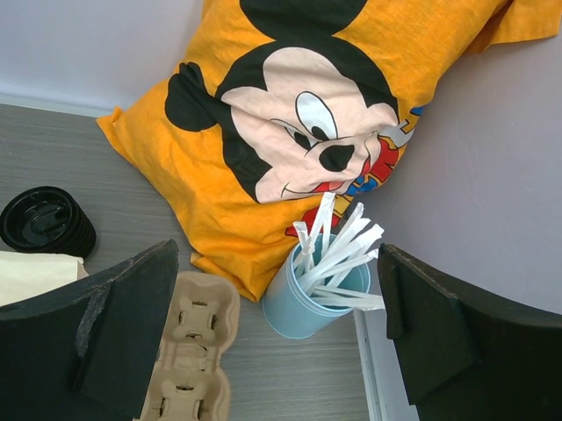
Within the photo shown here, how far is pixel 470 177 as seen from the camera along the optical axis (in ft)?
1.405

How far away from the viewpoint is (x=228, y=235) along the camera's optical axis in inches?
19.85

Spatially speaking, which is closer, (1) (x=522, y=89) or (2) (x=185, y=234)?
(1) (x=522, y=89)

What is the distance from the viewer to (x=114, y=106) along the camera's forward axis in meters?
0.654

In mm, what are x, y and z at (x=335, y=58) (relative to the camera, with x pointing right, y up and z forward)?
(61, 173, 389)

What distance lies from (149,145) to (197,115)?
9.6 centimetres

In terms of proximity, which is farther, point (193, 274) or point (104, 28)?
point (104, 28)

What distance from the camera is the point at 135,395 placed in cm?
10.8

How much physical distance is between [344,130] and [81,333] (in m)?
0.400

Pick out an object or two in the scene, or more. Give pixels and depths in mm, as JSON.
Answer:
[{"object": "soft orange pillow", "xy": [219, 188], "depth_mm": 484}]

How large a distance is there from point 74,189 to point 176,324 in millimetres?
288

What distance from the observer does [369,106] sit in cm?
42.7

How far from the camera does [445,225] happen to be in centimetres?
46.1

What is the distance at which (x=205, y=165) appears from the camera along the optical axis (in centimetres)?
49.1

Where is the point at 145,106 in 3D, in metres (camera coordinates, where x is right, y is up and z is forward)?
(-0.216, 0.163, 0.538)

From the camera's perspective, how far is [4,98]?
23.88 inches

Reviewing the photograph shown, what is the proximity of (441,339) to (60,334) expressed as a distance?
0.296 feet

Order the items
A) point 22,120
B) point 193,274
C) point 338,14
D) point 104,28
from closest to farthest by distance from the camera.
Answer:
point 338,14 → point 193,274 → point 104,28 → point 22,120
